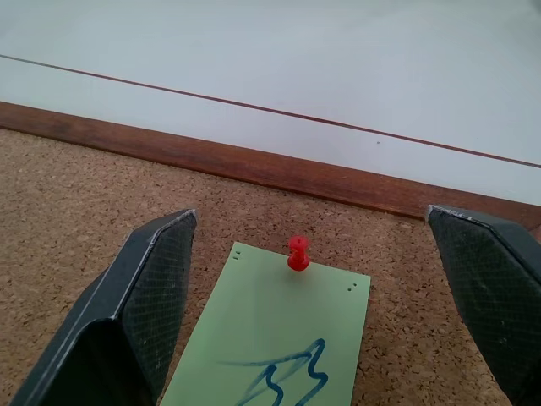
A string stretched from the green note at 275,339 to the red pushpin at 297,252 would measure 30 millimeters.
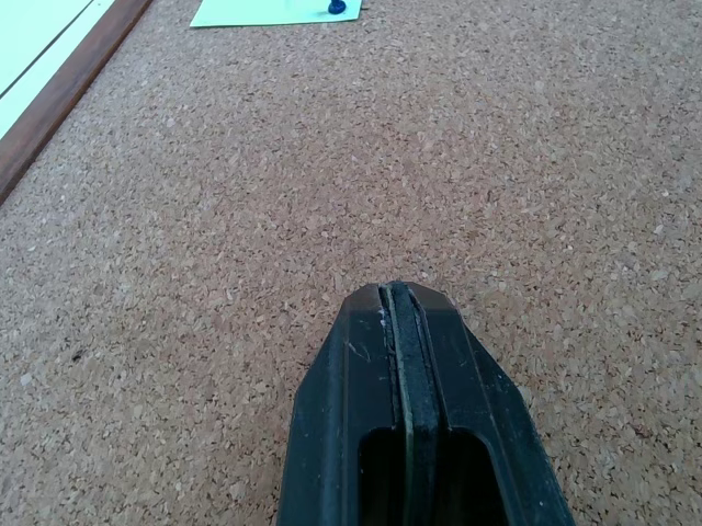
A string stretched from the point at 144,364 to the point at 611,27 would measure 181 millimeters.
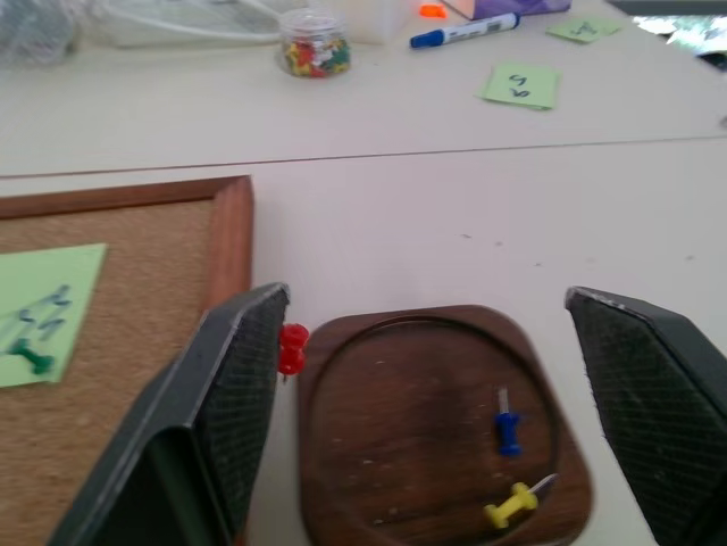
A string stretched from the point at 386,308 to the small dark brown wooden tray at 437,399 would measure 50 millimeters.
